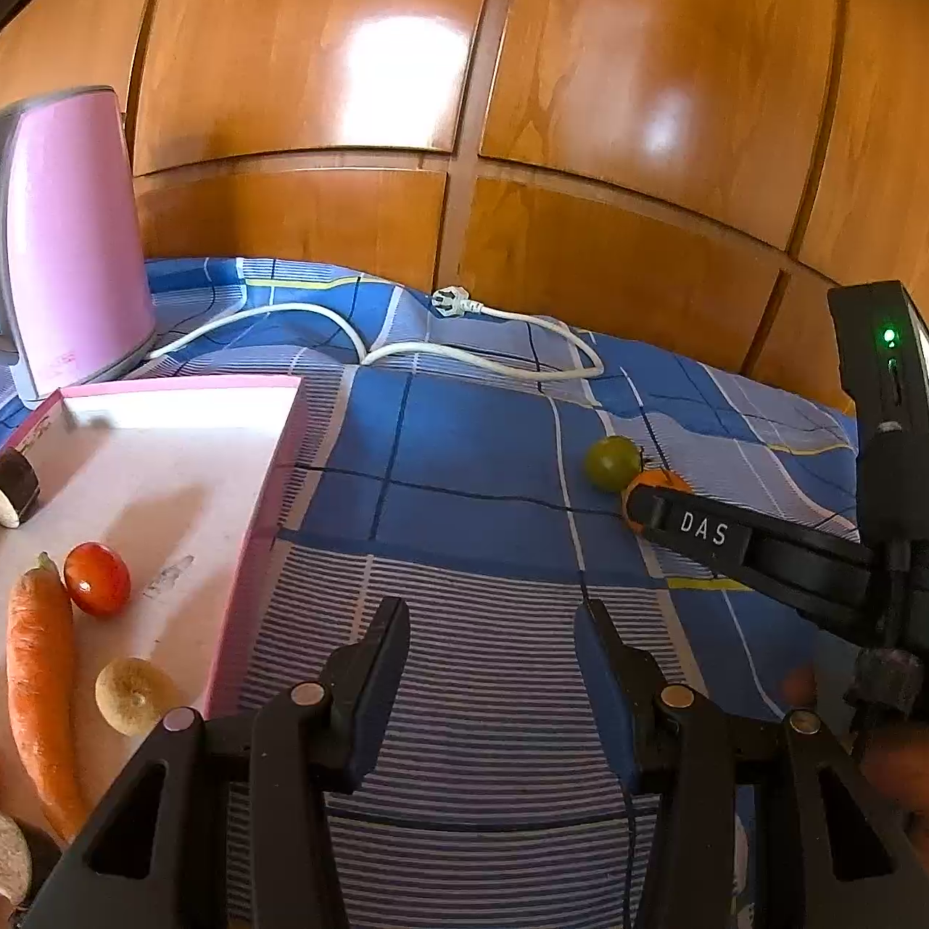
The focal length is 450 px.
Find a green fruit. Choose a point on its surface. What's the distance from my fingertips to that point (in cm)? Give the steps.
Where the fingertips would meet: at (489, 607), depth ≈ 13.1 cm
Green fruit: at (612, 462), depth ≈ 23.8 cm
Ahead = object depth − fingertip depth = 23.8 − 13.1 = 10.7 cm
Right of the fingertips ≈ 6.7 cm
Down from the fingertips ≈ -5.1 cm
Straight-line distance = √(ahead² + right² + down²) = √(10.7² + 6.7² + (-5.1)²) = 13.6 cm
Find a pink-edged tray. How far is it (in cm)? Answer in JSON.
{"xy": [173, 472], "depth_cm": 18.6}
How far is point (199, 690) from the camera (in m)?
0.114
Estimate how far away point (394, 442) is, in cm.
24.3
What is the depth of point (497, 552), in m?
0.200
